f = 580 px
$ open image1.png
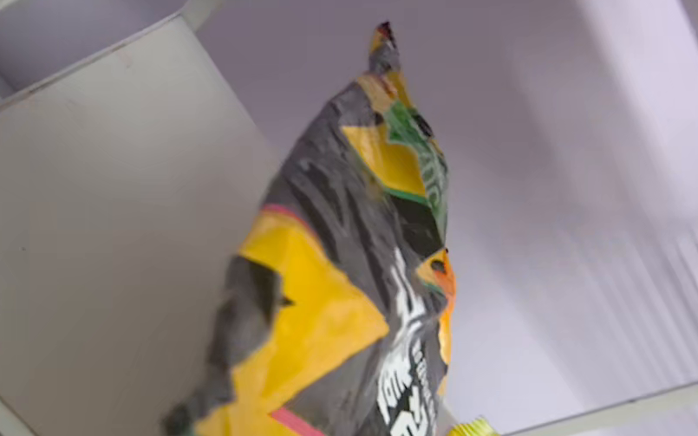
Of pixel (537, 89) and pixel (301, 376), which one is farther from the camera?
pixel (537, 89)

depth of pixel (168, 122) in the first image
23.3 centimeters

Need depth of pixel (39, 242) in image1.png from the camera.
15.7 centimeters

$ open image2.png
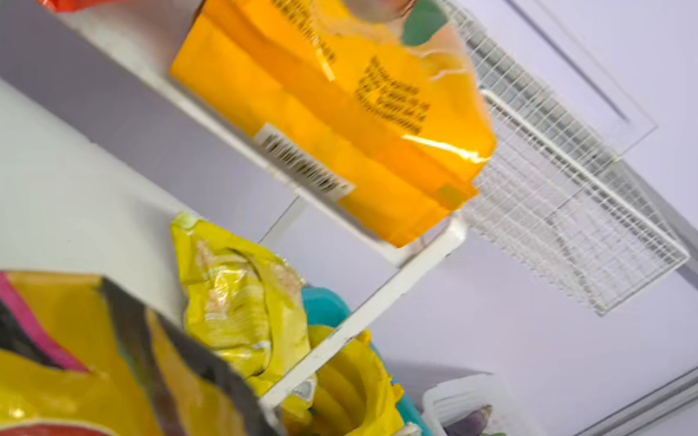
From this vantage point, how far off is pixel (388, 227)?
28.1 centimeters

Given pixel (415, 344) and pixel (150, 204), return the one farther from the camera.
pixel (415, 344)

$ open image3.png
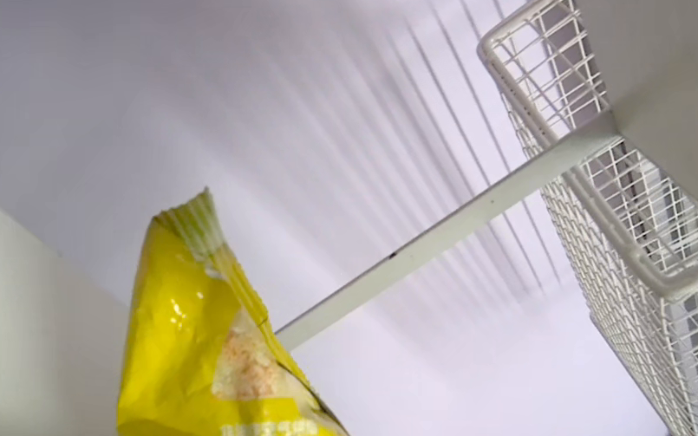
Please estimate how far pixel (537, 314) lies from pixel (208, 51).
35.6 centimeters

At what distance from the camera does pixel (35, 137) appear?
27.3 centimeters

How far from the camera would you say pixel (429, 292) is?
45.7 centimeters

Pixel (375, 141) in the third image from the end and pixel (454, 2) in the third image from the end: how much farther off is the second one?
19.8 centimeters

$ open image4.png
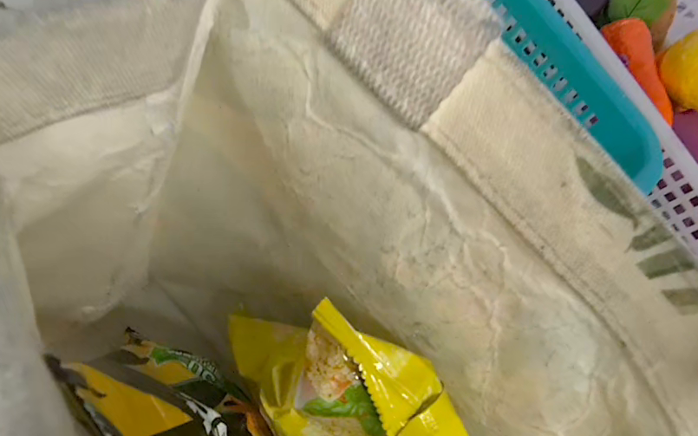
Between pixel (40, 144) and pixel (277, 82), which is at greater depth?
pixel (277, 82)

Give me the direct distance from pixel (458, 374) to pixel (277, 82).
11.5 centimeters

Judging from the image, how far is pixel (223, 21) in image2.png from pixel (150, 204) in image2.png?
27.3 centimeters

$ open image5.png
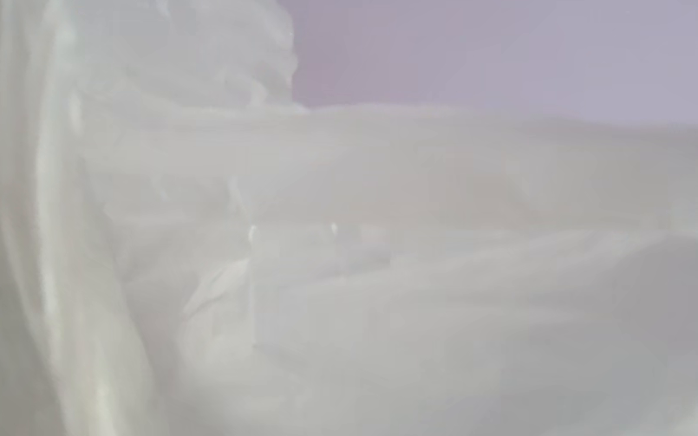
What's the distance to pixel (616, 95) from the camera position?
63.6 centimeters

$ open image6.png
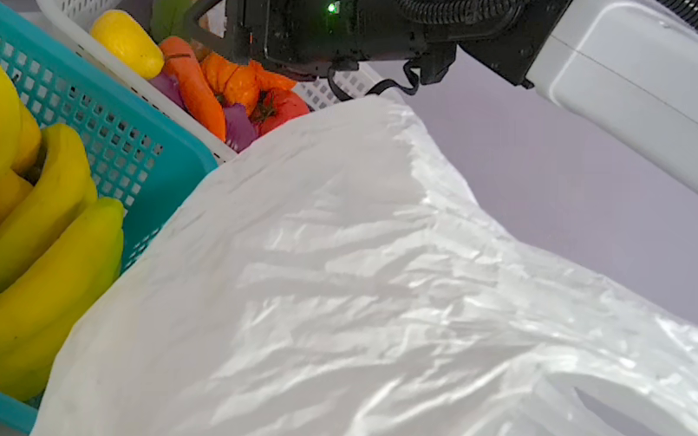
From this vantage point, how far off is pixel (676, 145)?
34.9 centimeters

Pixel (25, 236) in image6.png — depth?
34.5 centimeters

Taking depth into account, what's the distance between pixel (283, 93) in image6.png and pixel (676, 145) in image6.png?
37.7 centimeters

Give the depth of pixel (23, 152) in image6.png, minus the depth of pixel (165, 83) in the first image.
14.9 centimeters

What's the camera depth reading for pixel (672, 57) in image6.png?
34.2 centimeters

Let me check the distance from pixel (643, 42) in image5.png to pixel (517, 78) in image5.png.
10.5 centimeters

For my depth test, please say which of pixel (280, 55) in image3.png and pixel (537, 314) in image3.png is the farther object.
pixel (537, 314) in image3.png

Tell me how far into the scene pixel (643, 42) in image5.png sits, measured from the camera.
62.6 centimeters

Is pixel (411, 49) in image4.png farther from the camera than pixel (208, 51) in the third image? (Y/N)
N

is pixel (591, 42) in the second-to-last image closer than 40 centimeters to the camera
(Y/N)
N

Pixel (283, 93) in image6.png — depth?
63.0 centimeters

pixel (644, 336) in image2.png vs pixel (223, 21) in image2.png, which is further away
pixel (644, 336) in image2.png

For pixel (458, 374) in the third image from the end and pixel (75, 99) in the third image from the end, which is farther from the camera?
pixel (458, 374) in the third image from the end

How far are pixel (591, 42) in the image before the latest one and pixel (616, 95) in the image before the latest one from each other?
5.2 centimeters

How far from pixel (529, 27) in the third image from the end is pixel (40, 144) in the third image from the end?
38.9 centimeters

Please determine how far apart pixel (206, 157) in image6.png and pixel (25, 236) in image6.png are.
16.1 centimeters

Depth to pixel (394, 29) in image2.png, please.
28.6 centimeters

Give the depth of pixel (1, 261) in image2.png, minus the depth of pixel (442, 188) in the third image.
-6.9 centimeters

